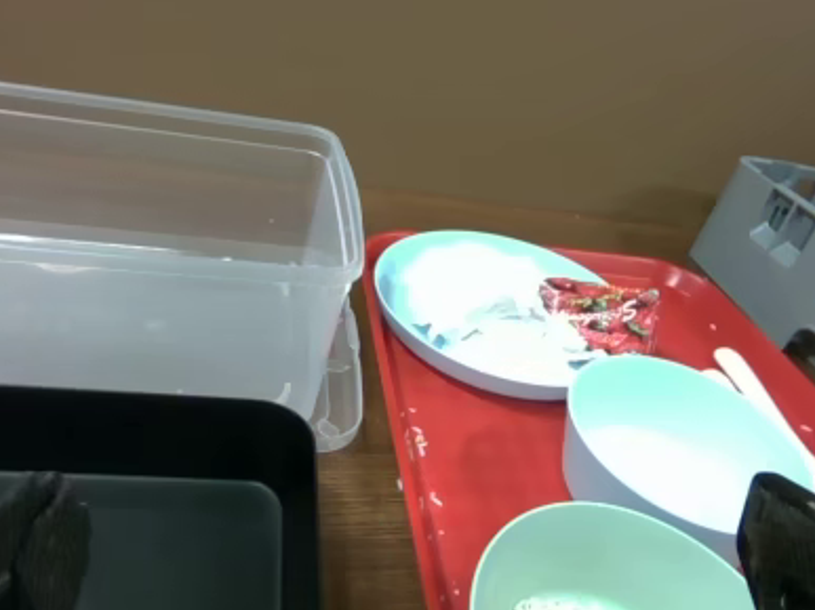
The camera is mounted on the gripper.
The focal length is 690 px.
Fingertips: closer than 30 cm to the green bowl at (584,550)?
Yes.
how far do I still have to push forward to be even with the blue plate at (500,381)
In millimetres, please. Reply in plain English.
The gripper's remaining advance to be level with the blue plate at (500,381) is 249 mm.
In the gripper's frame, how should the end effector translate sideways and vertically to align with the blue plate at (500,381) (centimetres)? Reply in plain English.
Aligning the claw with the blue plate at (500,381) in the gripper's frame takes 4.8 cm right and 15.7 cm down.
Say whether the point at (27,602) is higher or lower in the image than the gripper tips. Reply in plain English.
In the image, the point at (27,602) appears lower than the gripper tips.
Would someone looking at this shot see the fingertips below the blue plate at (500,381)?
Yes.
